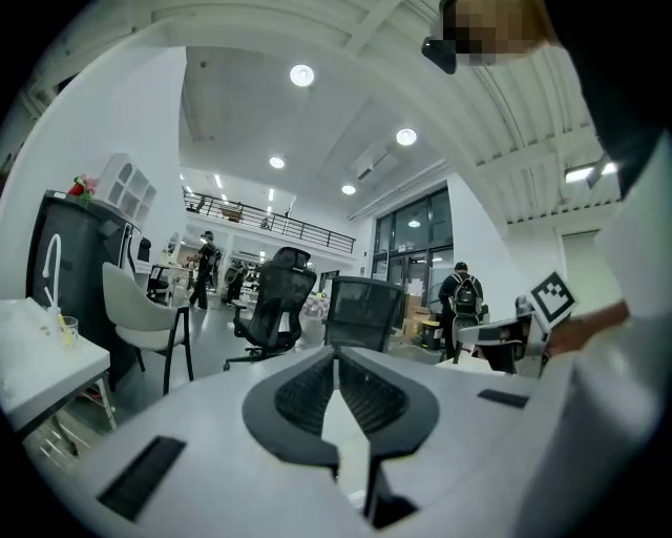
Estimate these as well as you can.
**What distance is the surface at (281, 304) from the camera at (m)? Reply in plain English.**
Roughly 1.21 m.

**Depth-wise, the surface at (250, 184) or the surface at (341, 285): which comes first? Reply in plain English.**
The surface at (341, 285) is nearer the lens.

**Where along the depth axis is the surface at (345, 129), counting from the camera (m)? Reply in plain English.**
About 3.93 m from the camera.

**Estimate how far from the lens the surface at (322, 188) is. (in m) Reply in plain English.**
6.56 m, roughly.

